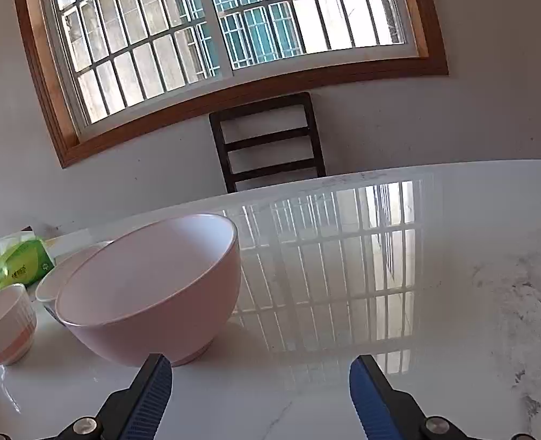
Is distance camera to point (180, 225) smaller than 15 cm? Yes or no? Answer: no
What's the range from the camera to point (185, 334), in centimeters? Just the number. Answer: 18.6
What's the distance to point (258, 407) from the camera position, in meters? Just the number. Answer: 0.181
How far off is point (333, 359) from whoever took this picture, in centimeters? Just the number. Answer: 20.6
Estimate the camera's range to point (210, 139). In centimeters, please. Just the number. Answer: 111.7
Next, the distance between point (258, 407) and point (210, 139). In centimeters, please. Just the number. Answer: 103.6
